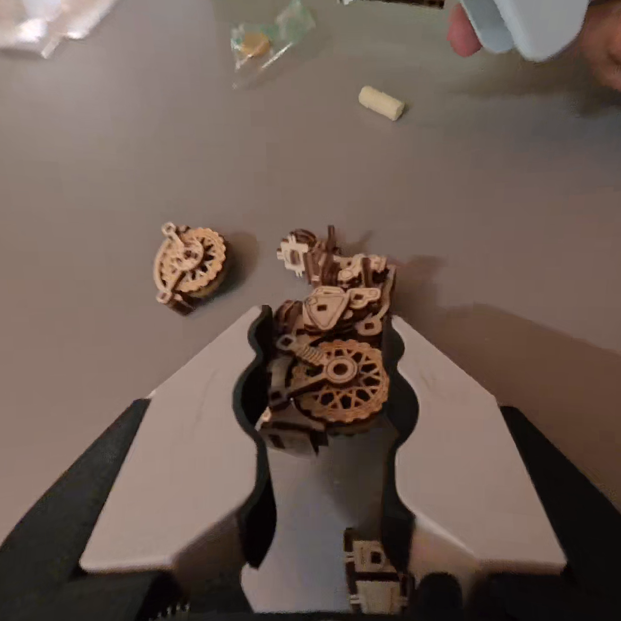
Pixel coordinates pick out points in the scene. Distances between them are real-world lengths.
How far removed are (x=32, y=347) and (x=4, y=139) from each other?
0.573 ft

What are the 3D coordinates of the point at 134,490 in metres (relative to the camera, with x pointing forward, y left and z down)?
(0.073, 0.030, 0.031)

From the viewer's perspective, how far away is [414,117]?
24.4 cm

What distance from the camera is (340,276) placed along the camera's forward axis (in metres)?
0.162

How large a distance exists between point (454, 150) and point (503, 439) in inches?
7.26

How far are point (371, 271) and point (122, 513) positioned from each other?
114 millimetres

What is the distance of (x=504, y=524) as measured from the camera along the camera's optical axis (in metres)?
0.063

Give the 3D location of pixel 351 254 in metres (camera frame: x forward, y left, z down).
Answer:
(0.208, -0.021, -0.026)

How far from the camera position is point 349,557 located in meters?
0.130

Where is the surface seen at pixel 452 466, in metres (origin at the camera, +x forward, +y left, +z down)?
(0.074, -0.026, 0.029)

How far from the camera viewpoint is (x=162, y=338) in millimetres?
208

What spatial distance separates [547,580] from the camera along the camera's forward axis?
0.055 metres

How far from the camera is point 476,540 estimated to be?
6.1cm

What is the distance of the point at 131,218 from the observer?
25.3 cm

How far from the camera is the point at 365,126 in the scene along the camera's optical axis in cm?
24.8
